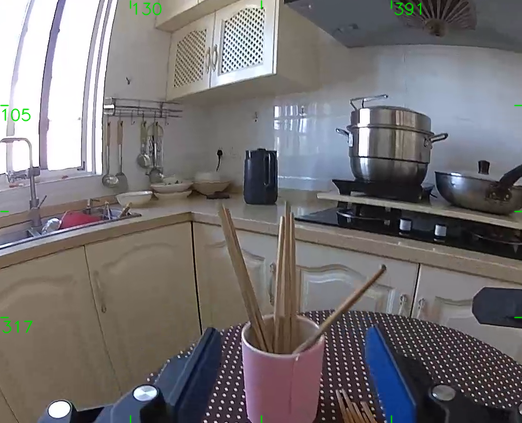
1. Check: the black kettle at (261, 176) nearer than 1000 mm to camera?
no
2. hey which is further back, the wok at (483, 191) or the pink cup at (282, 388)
wok
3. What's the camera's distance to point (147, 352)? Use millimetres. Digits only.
1010
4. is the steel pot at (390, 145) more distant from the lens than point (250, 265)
no
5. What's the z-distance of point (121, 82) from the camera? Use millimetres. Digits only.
1382
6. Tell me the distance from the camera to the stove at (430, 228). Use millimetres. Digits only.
766
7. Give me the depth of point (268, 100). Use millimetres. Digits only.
1577
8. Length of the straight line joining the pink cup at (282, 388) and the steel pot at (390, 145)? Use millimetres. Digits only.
805
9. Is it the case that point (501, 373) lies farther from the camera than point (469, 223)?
no
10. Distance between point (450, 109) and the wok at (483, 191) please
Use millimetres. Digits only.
534
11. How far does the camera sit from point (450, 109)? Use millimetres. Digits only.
1017
